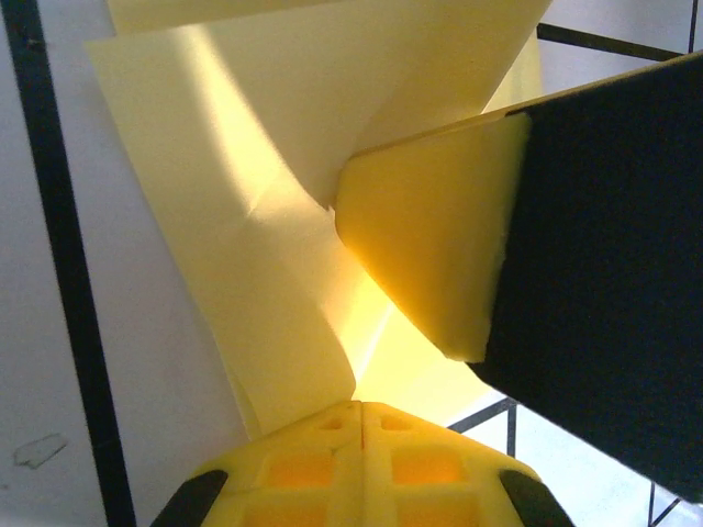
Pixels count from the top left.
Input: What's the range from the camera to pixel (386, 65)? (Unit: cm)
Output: around 8.6 centimetres
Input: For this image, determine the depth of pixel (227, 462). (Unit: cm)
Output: around 6.7 centimetres
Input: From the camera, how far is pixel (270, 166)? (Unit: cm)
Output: around 7.6 centimetres
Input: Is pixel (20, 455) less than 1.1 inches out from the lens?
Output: no
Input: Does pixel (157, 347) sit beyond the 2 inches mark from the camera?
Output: yes
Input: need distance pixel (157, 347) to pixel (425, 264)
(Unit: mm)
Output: around 45 millimetres
